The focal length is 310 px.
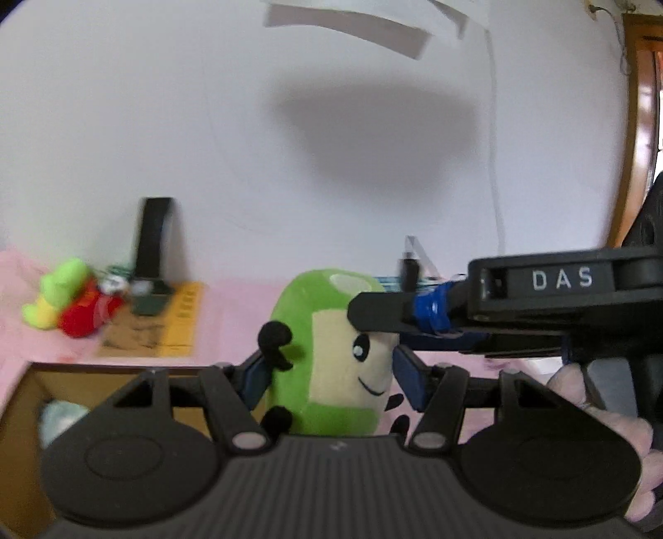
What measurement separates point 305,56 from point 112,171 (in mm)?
442

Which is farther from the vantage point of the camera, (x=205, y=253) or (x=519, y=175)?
(x=519, y=175)

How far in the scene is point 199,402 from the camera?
8.2 centimetres

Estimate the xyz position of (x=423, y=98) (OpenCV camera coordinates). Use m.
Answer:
(0.181, -0.383, 0.575)

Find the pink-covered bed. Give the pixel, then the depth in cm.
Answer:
[235, 324], 50.5 cm

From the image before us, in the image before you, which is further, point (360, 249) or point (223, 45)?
point (360, 249)

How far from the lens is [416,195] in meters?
0.665

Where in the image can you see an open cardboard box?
(29, 398)

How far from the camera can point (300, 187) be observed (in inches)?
23.38

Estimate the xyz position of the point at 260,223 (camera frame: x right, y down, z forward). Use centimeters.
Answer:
(-16.0, -10.3, 60.1)

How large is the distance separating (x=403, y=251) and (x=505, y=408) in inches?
26.12

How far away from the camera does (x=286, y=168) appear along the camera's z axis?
570mm

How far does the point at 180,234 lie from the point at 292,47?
1.430ft

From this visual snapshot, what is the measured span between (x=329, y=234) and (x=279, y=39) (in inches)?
16.69

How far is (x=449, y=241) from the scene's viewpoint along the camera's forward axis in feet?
2.420

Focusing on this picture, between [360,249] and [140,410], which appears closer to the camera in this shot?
[140,410]

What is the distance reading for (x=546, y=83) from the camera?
618 millimetres

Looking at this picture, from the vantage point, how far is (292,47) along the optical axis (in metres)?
0.468

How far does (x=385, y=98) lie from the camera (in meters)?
0.558

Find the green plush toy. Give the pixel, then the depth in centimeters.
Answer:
[331,353], 12.7 centimeters
